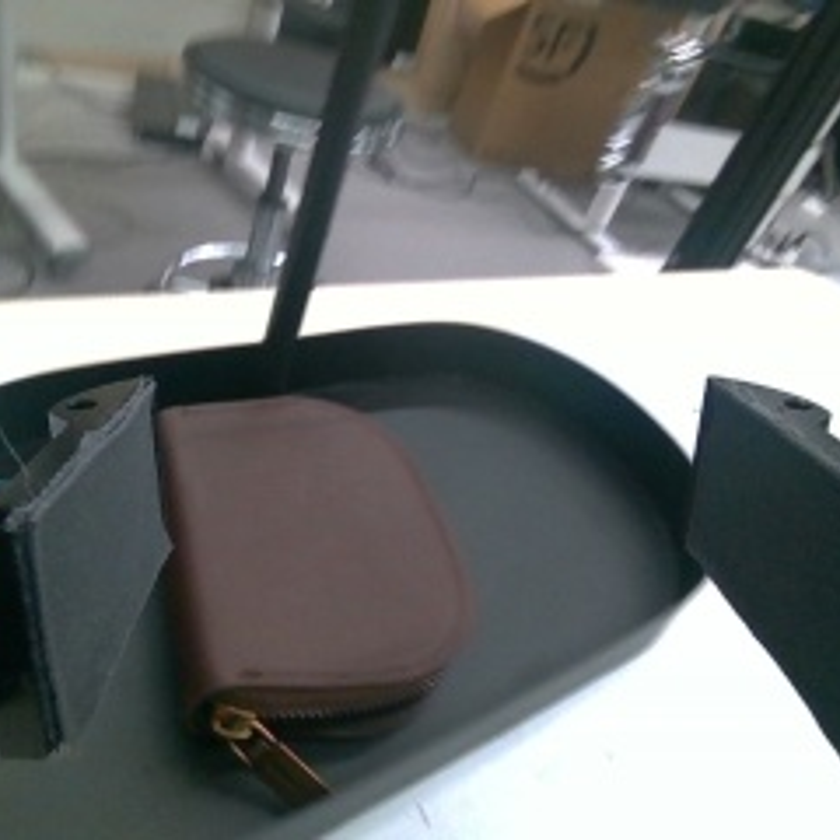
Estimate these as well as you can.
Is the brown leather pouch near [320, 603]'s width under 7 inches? yep
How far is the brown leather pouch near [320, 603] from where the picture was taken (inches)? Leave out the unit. 8.0
